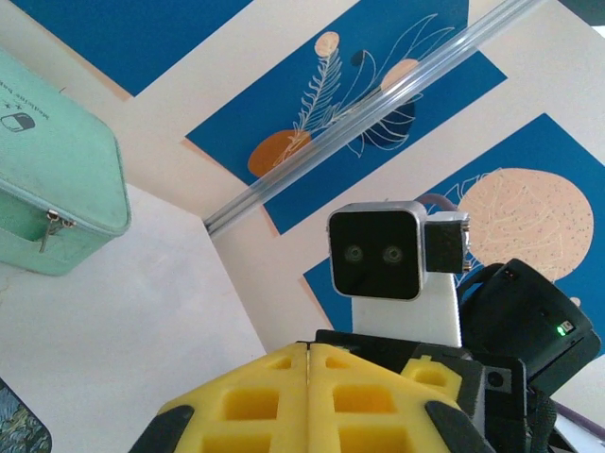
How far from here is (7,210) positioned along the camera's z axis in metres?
0.31

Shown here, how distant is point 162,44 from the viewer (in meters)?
0.53

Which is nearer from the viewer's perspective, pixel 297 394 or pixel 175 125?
pixel 297 394

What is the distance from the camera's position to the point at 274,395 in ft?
0.23

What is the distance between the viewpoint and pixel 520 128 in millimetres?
769

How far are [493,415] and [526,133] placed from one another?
0.77 metres

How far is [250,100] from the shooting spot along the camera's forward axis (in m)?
0.69

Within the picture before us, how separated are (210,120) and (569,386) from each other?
779mm

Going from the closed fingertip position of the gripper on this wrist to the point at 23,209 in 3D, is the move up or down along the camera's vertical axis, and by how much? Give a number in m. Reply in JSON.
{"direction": "up", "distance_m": 0.049}

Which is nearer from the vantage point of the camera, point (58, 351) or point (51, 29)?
point (58, 351)

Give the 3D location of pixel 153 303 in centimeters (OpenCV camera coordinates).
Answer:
(-20.9, 10.9, 51.8)

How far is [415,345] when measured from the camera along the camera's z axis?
15.5 cm

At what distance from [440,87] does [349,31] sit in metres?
0.29

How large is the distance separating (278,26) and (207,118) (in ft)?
0.66

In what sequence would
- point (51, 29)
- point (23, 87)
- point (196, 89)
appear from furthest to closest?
point (196, 89), point (51, 29), point (23, 87)

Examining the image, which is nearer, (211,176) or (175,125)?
(175,125)

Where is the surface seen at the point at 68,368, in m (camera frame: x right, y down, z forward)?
(-0.220, 0.134, 0.345)

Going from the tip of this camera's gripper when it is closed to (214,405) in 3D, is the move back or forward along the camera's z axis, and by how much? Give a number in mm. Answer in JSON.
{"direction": "back", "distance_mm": 30}

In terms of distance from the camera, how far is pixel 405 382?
71mm

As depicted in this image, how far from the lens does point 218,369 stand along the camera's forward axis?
1.828 feet

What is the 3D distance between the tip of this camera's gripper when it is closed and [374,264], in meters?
0.08

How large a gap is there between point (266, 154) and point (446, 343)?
73.2 cm

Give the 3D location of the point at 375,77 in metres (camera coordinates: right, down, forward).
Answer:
(0.159, -0.325, 0.812)

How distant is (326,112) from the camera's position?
2.715 feet

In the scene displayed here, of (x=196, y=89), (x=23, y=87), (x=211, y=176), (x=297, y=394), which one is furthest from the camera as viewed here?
(x=211, y=176)

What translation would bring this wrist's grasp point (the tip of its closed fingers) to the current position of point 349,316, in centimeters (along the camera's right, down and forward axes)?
(9.5, 15.5, 68.6)

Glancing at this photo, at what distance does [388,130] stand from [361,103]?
90 millimetres
